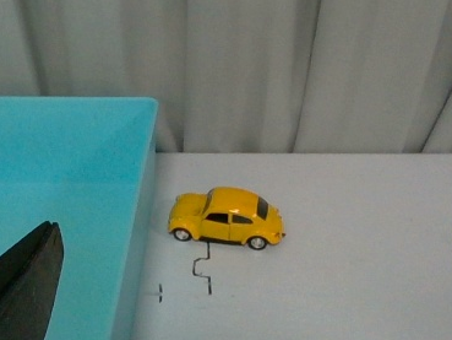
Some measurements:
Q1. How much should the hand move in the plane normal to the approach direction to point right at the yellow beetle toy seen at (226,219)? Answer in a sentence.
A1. Go 0.8 centimetres to the right and 22.1 centimetres down.

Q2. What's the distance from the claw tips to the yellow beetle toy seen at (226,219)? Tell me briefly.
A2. Close to 33.7 centimetres.

